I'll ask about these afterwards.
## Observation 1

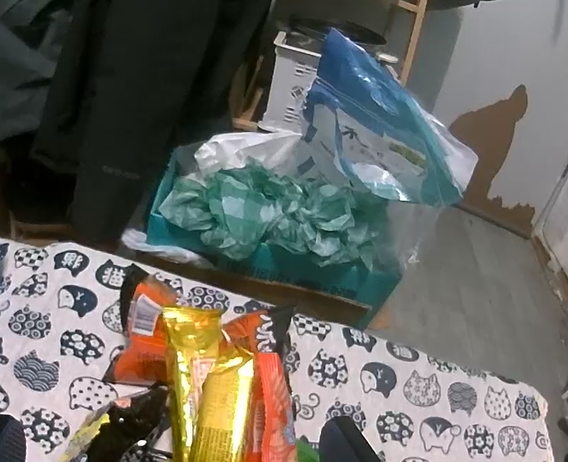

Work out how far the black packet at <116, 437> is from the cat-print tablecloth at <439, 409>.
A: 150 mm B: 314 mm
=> B: 314 mm
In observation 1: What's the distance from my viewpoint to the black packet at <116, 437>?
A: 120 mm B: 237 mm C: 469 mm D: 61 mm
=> B: 237 mm
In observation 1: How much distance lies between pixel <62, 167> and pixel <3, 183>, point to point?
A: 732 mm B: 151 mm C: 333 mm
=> C: 333 mm
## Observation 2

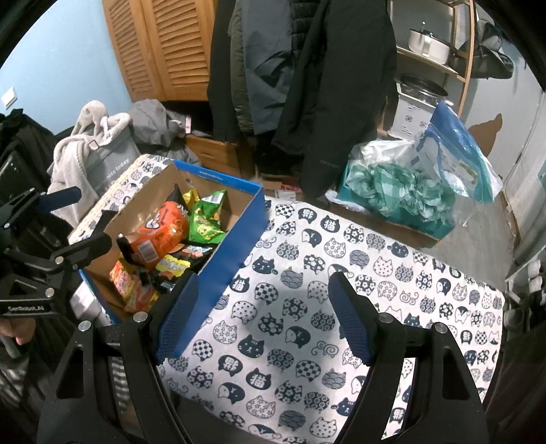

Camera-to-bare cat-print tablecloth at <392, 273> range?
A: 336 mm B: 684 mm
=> A: 336 mm
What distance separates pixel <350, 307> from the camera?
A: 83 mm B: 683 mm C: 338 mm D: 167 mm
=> A: 83 mm
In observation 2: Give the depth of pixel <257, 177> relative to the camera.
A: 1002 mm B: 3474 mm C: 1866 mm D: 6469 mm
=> A: 1002 mm
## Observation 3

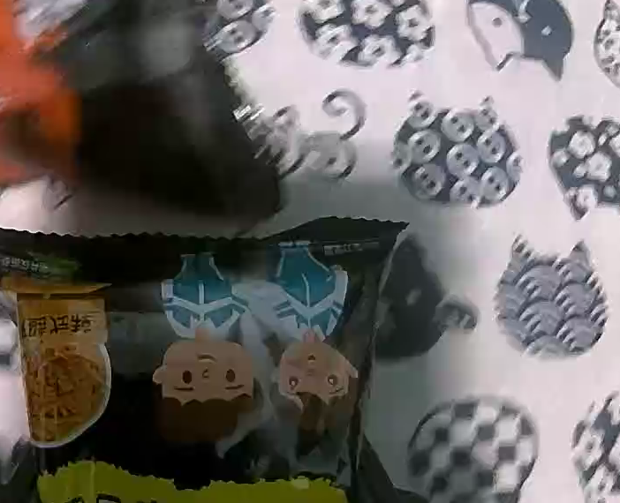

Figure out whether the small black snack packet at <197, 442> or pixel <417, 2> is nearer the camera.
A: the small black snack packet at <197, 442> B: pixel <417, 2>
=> A: the small black snack packet at <197, 442>
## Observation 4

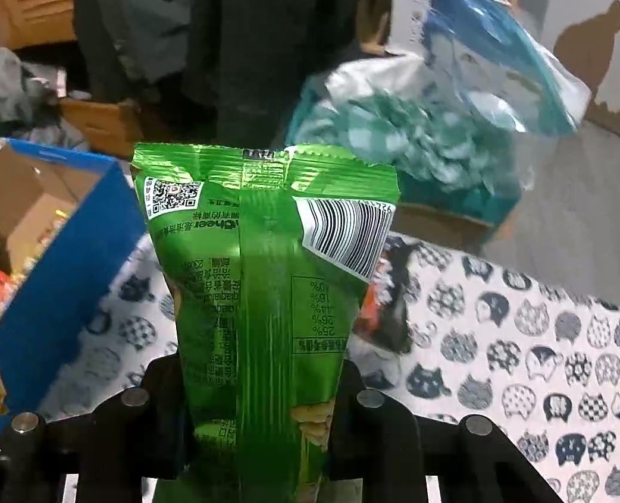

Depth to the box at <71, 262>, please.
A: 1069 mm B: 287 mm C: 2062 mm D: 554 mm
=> B: 287 mm
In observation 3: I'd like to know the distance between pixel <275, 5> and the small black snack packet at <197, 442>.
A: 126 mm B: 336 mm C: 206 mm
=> A: 126 mm
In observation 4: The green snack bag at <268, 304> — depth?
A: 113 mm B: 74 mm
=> B: 74 mm
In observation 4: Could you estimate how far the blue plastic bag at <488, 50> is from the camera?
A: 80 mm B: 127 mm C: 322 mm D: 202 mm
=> C: 322 mm
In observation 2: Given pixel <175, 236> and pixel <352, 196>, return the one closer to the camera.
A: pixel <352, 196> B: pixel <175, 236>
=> B: pixel <175, 236>
